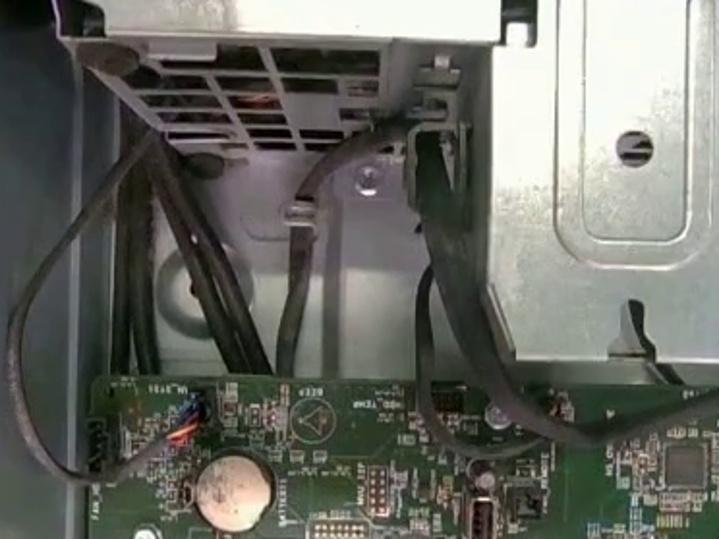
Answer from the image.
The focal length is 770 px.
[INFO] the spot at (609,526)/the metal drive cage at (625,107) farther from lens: The spot at (609,526)
